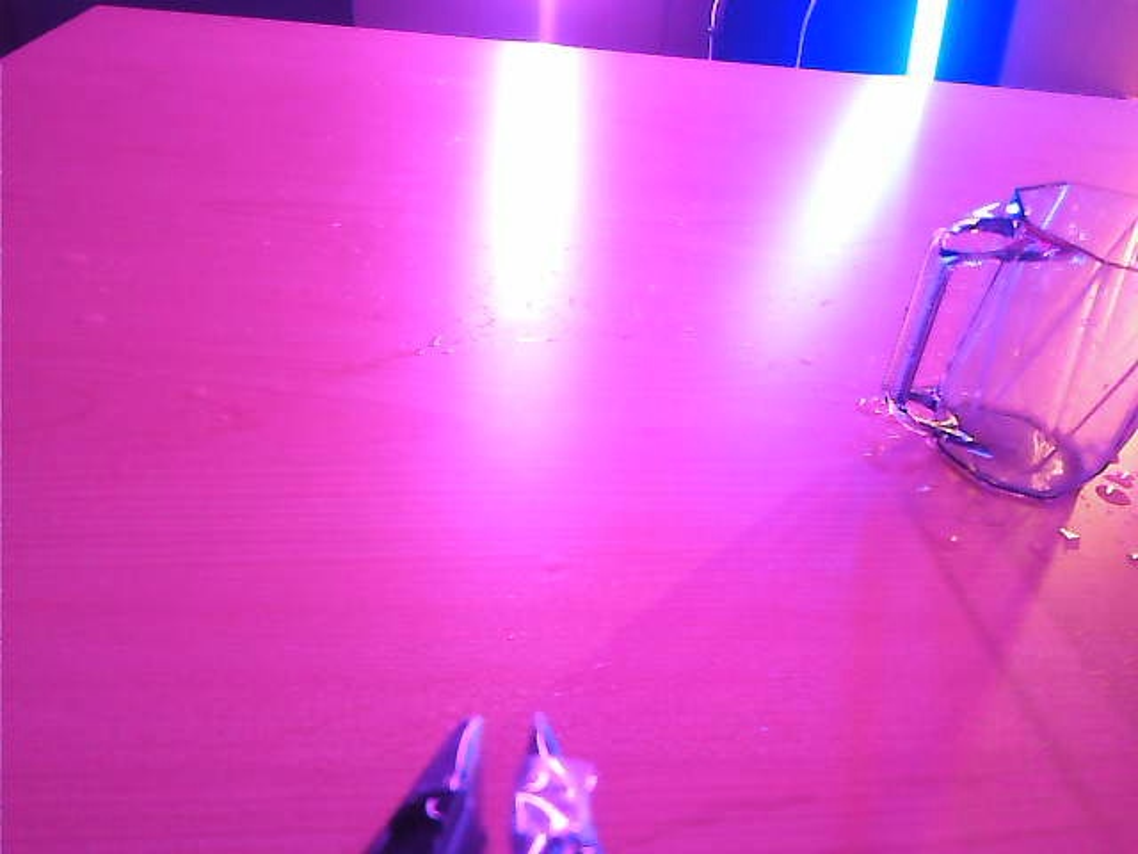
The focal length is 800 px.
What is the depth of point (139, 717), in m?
0.218
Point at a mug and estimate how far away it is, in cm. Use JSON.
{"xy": [1028, 347], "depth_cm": 29.4}
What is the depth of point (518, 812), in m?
0.209
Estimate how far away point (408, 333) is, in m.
0.380
